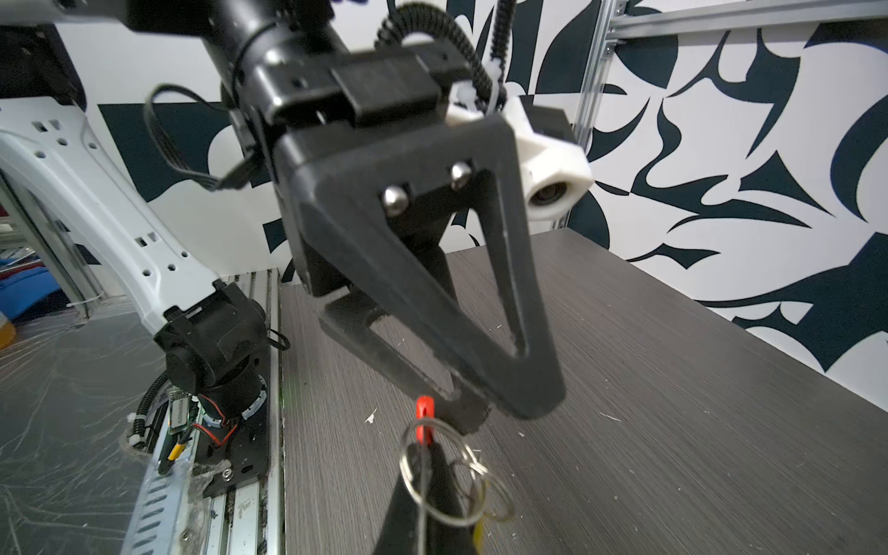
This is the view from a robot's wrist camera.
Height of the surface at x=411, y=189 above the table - 31 centimetres
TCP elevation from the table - 24 centimetres
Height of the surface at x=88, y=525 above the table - 0 centimetres
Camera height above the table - 34 centimetres
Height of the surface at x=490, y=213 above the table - 30 centimetres
